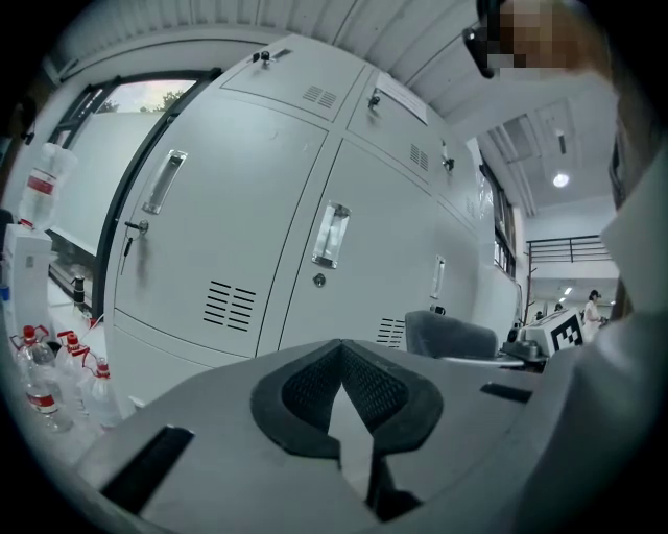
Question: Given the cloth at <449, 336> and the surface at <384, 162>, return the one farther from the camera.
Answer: the surface at <384, 162>

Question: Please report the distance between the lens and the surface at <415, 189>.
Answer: 33.3 cm

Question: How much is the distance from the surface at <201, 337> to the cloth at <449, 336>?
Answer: 32.9 cm

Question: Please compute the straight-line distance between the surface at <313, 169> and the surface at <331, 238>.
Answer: 12.4 cm

